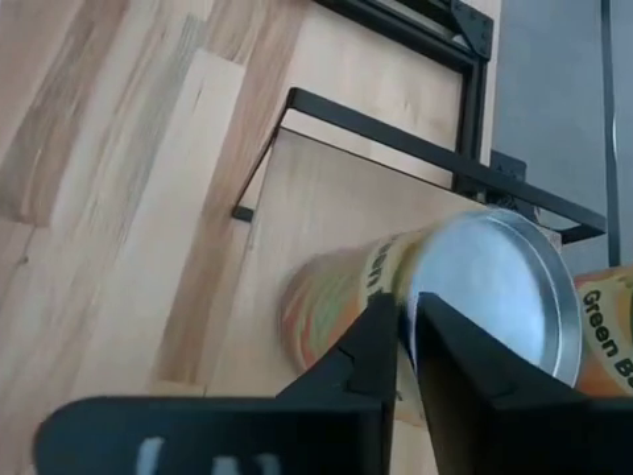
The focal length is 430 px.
Operator: Left/right offset of the orange-to-yellow label at column 625, row 364 with respect to the end effector (inches)? Reply in plain English.
Robot: With respect to the gripper tips, the lateral displacement of the orange-to-yellow label at column 625, row 364 is 3.6 inches right.
Operator: which way in the cam pic up or down so the jaws face the orange-to-yellow label at column 625, row 364
Reply in plain English.
Robot: The gripper, to aim squarely at the orange-to-yellow label at column 625, row 364, must move in the image down.
Operator: How far should I advance the hand so its fingertips are level with the orange-to-yellow label at column 625, row 364 (inches)? Reply in plain English.
Robot: Looking down the gripper's axis, the fingertips are behind the orange-to-yellow label at column 625, row 364 by 1.7 inches.
